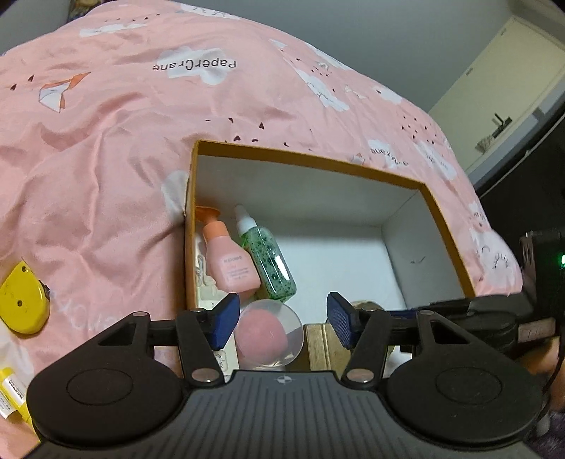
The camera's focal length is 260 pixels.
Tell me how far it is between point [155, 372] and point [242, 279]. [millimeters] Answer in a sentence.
They're about 184 mm apart.
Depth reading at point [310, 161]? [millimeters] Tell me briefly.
Roughly 258 mm from the viewpoint.
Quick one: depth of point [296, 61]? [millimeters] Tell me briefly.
Depth: 680 mm.
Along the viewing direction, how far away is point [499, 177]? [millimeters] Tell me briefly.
Around 1594 mm.
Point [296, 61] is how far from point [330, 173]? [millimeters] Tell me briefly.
Somewhere around 615 mm.
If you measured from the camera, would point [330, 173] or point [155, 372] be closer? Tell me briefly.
Closer: point [155, 372]
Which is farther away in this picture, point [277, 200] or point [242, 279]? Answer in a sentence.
Point [277, 200] is further away.
